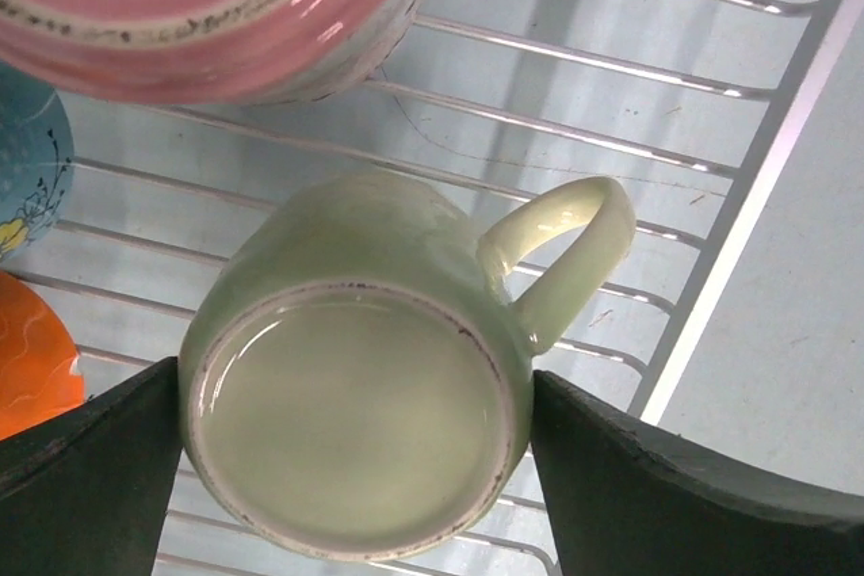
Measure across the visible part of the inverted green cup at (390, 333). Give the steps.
True size ≈ 7.1 cm
Edge pixels: (236, 255), (533, 406)
Apparent size = sqrt((533 - 236)^2 + (406 - 255)^2) = 333 px
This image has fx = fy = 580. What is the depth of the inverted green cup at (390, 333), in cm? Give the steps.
Distance from the camera = focal length * true size / apparent size = 580 * 7.1 / 333 = 12.4 cm
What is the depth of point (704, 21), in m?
0.212
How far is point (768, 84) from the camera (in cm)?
21.9
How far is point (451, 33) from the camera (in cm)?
21.6
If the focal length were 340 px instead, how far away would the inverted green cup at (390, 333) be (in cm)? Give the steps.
Distance from the camera = focal length * true size / apparent size = 340 * 7.1 / 333 = 7.2 cm
